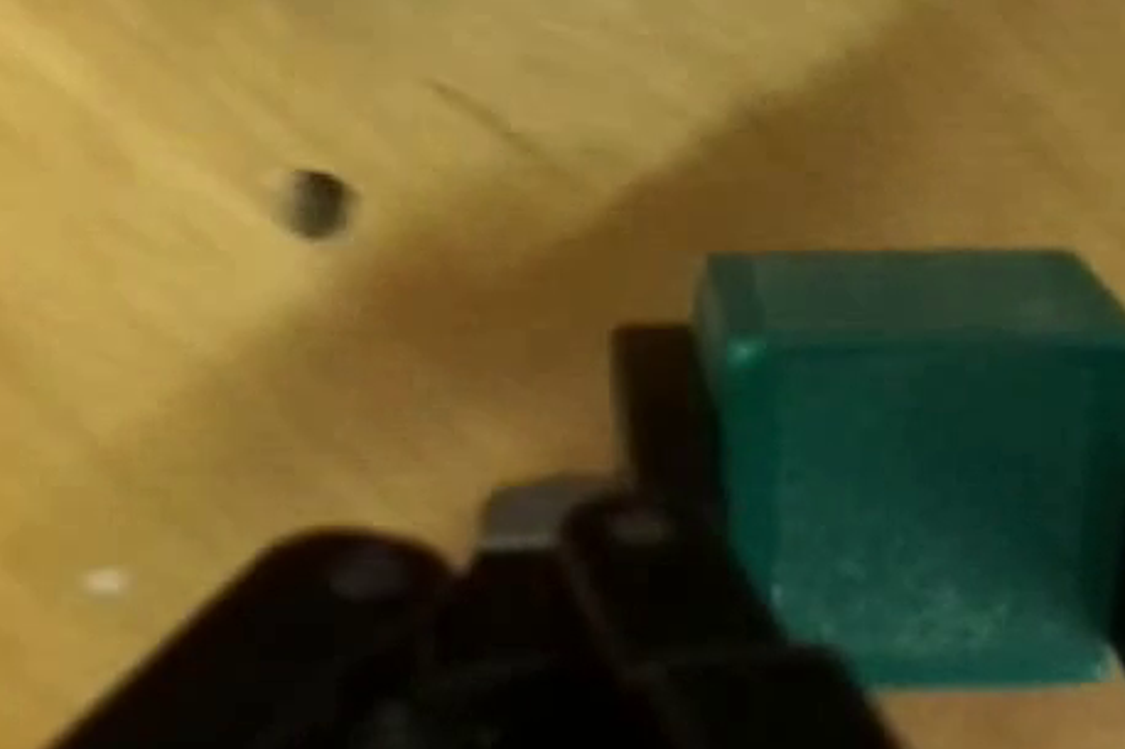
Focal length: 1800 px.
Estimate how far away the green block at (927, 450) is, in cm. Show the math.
Physical span ≈ 3.9 cm
Edge pixels: (924, 254), (931, 688)
Span in pixels = √((931 − 924)² + (688 − 254)²) = 434 px
Distance = focal length × physical span ÷ span in pixels = 1800 × 3.9 ÷ 434 = 16.2 cm
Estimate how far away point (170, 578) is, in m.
0.263
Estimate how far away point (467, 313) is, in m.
0.247
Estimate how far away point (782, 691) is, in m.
0.100
